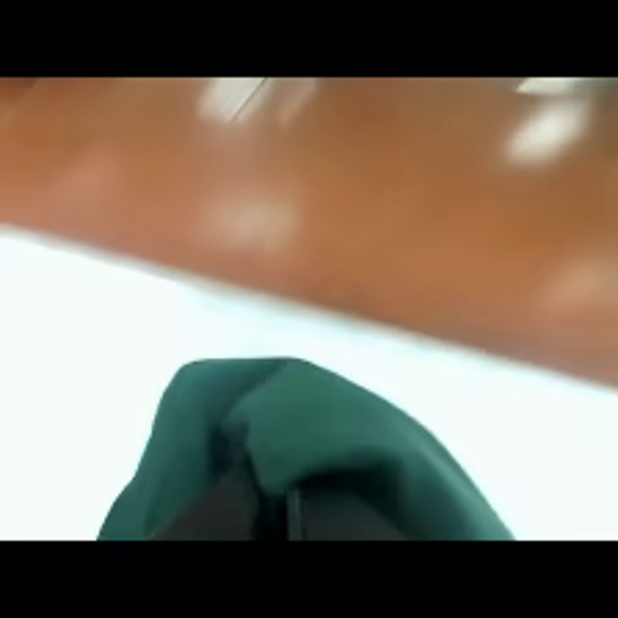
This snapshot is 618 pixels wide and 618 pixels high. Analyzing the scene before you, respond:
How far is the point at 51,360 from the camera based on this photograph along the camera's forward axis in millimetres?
682

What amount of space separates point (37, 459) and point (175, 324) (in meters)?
0.204

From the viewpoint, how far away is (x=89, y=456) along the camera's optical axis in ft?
2.001

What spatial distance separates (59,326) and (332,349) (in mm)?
306

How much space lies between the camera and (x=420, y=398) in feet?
2.096

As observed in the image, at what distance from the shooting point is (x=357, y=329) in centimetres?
69.8

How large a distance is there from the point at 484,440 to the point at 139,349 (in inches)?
14.46

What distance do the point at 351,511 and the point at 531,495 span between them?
487mm

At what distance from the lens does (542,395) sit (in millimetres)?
637

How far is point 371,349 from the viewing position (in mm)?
681

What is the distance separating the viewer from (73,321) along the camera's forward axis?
71.5 cm

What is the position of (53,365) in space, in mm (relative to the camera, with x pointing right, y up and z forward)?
(-230, -24, 678)

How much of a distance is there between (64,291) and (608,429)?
599 millimetres

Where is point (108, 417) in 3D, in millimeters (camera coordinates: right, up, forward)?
(-160, -75, 635)

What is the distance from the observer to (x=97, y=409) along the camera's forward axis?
0.642 meters

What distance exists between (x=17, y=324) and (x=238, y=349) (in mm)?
252

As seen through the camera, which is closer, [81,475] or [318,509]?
[318,509]

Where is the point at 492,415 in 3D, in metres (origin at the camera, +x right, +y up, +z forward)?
(0.221, -0.071, 0.623)

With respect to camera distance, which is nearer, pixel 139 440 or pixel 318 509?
pixel 318 509

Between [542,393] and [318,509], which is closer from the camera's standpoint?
[318,509]

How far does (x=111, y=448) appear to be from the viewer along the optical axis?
0.615m
